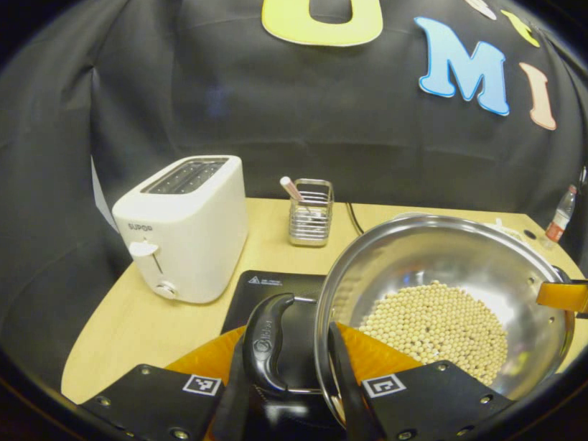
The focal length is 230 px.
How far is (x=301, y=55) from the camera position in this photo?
409 millimetres

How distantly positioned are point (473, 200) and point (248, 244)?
0.72 m

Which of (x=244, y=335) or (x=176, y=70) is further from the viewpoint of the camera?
(x=176, y=70)

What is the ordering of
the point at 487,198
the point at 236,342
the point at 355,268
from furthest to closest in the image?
the point at 487,198
the point at 355,268
the point at 236,342

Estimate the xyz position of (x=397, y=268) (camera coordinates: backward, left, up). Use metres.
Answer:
(-0.228, -0.112, -0.061)

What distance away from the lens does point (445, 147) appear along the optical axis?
522 mm

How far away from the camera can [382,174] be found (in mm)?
587

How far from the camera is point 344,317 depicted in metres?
0.18

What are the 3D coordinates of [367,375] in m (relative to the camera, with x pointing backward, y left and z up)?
(-0.072, -0.030, -0.075)

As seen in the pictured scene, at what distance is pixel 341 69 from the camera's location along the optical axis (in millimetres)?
429

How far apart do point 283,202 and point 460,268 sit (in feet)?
1.51

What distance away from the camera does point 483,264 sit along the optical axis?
0.684 feet

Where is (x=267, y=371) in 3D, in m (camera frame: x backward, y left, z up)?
(-0.087, 0.013, -0.083)

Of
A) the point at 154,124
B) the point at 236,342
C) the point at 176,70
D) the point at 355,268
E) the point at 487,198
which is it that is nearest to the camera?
the point at 236,342

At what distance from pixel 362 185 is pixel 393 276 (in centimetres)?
42.9

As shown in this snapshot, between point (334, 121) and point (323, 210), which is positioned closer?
point (323, 210)

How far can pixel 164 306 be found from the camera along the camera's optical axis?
27.9cm

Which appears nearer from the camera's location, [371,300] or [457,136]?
[371,300]

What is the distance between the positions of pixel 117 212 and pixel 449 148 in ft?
2.48

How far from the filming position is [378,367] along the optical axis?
77 millimetres

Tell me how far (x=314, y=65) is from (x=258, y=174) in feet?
1.17

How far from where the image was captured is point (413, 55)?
385mm

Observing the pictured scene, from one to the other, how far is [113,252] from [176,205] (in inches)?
23.24
